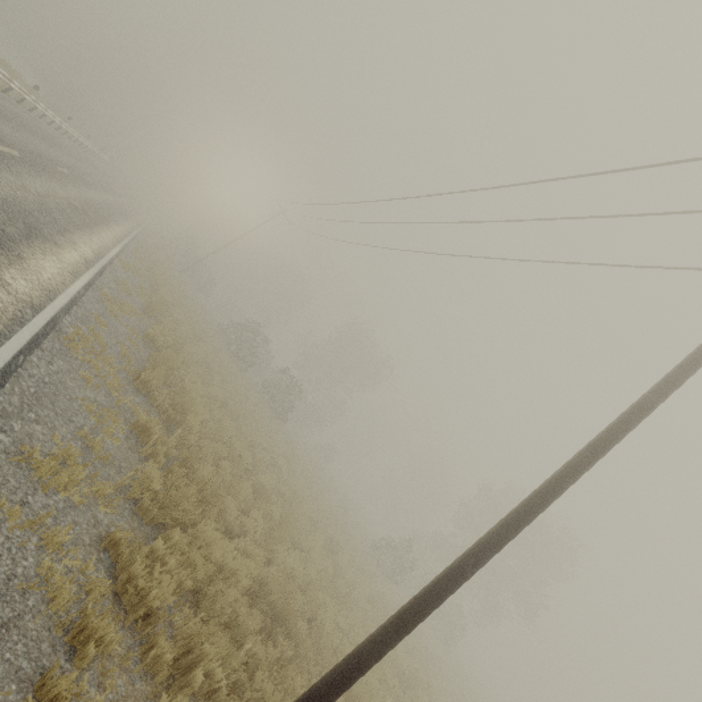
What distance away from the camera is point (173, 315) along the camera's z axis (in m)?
19.7

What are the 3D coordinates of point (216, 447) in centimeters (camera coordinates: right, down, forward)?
(-340, 241, 1079)

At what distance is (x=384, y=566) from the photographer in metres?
27.2

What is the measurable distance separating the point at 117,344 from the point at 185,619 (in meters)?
6.79

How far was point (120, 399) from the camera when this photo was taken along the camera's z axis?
7791mm

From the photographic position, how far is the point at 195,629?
5.26 m

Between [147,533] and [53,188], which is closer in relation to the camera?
[147,533]

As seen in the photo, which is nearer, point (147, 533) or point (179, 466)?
point (147, 533)

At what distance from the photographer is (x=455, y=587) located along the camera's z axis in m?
5.33

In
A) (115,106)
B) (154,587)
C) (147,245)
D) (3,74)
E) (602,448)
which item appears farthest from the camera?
(115,106)

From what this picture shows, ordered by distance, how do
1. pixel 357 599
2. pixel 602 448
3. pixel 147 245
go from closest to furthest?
pixel 602 448
pixel 357 599
pixel 147 245

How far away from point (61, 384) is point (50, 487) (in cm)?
240

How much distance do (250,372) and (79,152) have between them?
66.9 ft

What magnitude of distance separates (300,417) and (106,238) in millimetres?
30875

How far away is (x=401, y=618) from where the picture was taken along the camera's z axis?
5257mm

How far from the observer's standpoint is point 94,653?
3875 millimetres

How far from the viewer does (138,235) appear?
30801 millimetres

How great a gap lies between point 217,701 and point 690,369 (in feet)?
24.9

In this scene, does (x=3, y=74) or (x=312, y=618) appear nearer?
(x=312, y=618)

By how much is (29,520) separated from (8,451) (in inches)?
33.4

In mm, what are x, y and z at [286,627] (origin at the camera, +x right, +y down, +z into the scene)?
(-1113, 4712, 7419)
